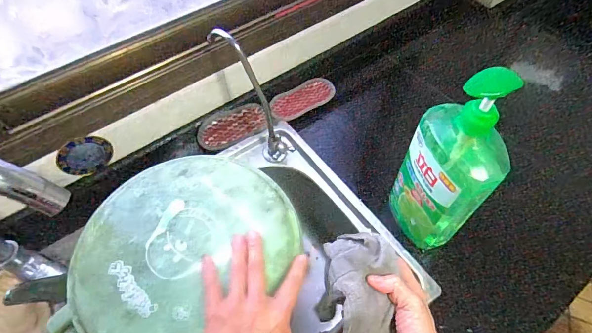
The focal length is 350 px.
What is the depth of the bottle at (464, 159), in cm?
43.2
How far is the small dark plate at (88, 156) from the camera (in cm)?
53.5
